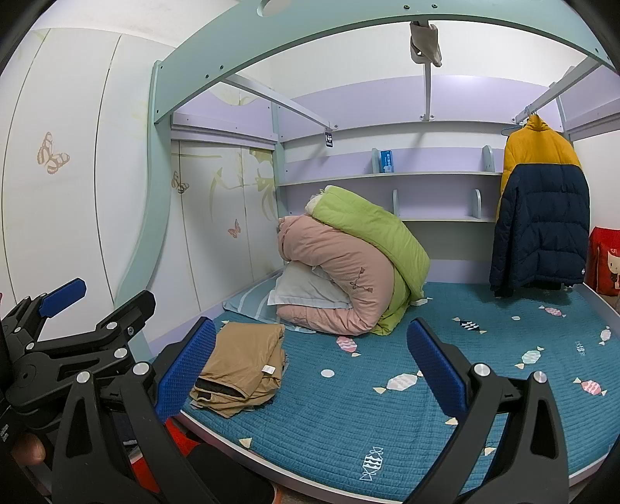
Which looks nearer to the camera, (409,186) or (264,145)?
(409,186)

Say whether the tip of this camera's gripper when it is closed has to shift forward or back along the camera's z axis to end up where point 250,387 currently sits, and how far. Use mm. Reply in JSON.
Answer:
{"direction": "forward", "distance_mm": 375}

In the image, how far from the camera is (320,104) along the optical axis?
49.83 inches

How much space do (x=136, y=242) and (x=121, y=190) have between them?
0.20 m

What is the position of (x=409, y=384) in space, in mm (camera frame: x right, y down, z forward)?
(295, 387, 588)

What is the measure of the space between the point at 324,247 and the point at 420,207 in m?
0.64

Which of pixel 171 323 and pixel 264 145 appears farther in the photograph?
pixel 264 145

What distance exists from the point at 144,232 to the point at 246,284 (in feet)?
2.17

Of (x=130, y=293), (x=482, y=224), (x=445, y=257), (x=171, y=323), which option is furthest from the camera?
(x=445, y=257)

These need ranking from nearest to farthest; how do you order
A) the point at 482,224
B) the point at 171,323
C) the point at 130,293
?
1. the point at 130,293
2. the point at 171,323
3. the point at 482,224

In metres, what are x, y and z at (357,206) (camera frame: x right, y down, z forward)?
(0.205, -0.203, 1.009)

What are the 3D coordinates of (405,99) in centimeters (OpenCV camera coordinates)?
(52.9, -84.7, 103.6)

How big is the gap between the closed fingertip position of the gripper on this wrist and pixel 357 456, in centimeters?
49.6

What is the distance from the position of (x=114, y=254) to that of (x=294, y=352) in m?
0.74

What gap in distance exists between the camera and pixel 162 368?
7.1 cm

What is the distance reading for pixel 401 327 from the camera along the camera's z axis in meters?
0.89

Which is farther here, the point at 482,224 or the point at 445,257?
the point at 445,257

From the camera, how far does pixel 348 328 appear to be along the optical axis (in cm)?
85.1

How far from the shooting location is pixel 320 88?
1240mm

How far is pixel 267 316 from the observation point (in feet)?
3.40

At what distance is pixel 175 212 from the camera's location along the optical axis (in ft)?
2.84

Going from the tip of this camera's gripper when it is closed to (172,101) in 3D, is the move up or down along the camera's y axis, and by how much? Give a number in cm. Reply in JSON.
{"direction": "up", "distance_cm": 56.3}

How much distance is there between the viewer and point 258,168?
133.3 centimetres

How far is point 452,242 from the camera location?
1.16 metres

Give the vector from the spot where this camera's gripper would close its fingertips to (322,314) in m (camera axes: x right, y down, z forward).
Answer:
(0.048, 0.201, 0.778)

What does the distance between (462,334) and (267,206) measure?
1244 millimetres

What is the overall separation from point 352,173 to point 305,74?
76.5 centimetres
